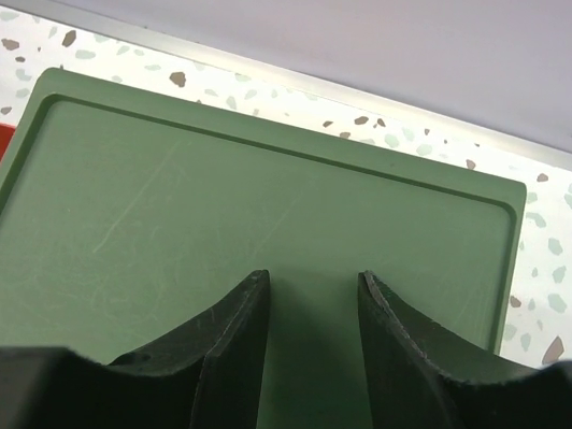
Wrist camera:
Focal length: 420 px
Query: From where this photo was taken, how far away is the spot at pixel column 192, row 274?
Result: Maybe 0.157m.
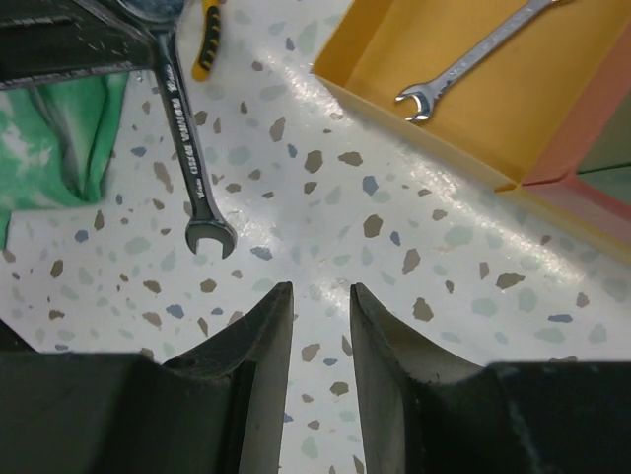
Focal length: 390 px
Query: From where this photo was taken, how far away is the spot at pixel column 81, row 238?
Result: Maybe 0.374m.
